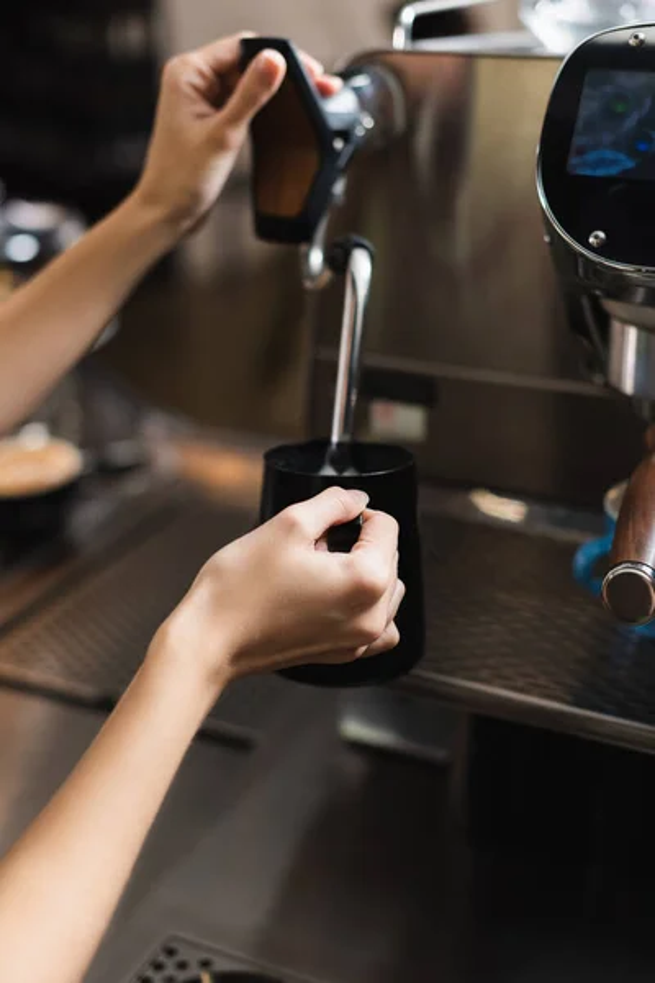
How far is the steam wand @ <349, 348> away from point <234, 767> (cm)?
approx 34.7 centimeters
Give me the range from the camera to point <94, 289>. I need it in cm.
The camera is 113.7 centimeters from point <94, 289>.
How far is the steam wand from me, looking through this camera (cm)?
Close to 95.2 centimeters.
What's the depth of point <239, 746> in this frame (cm)?
Approximately 116.7 centimeters.
Is the separation between point <234, 767> and the camera under 49 centimeters?
Nope
Work out how far point <492, 500> is from the camera's viewpoint. I need it in cm.
Close to 121.8 centimeters.
